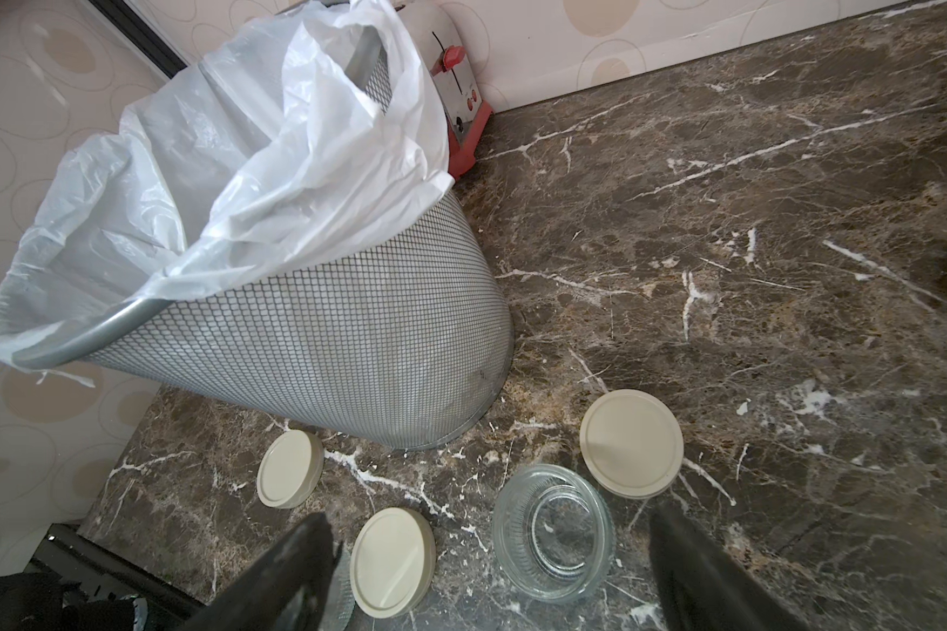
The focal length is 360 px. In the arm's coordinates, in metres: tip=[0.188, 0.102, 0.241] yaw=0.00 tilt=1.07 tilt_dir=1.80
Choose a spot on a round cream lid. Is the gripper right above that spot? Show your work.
Round cream lid: at (631, 441)
Where the gripper would land: (597, 550)
Offset right in the image ≈ 0.030 m
Offset up in the image ≈ 0.072 m
Image right, in the arm's axes = (cos(yaw), sin(yaw)) = (cos(0.00), sin(0.00)) = (1.000, 0.000)
Image up, in the arm's axes = (-sin(yaw), cos(yaw)) = (0.000, 1.000)
Move = offset right × image right + offset up × image up = 0.030 × (1.000, 0.000) + 0.072 × (0.000, 1.000) = (0.030, 0.072) m
Target = tip + move = (0.188, 0.102) + (0.030, 0.072) = (0.218, 0.174) m
Distance to move = √(0.030² + 0.072²) = 0.078 m
Lined up (within 0.02 m)? 0.078 ≥ 0.02, so no
